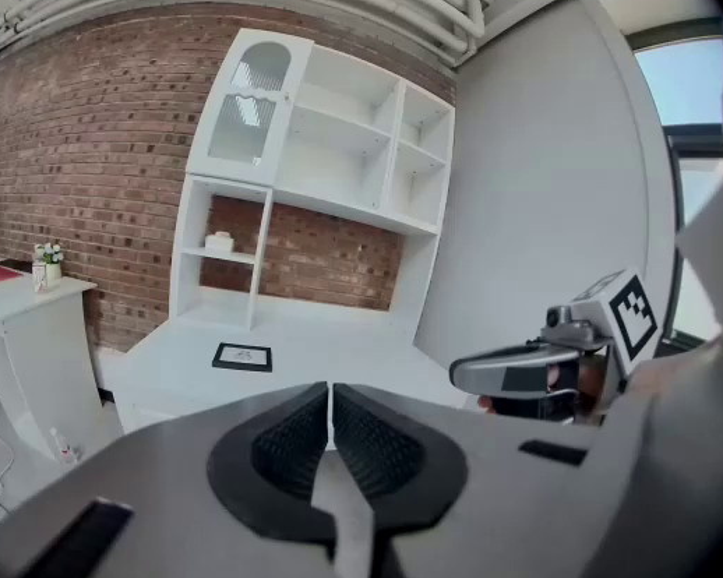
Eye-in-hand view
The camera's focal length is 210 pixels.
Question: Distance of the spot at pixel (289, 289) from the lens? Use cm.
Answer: around 102.2 cm

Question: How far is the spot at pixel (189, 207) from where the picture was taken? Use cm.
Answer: around 51.9 cm

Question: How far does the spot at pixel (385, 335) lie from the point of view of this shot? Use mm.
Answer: around 1024 mm

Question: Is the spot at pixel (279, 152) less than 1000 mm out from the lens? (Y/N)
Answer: Y

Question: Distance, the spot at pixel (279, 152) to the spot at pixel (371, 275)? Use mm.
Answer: around 795 mm

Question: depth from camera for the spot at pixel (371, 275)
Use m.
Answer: around 1.203 m

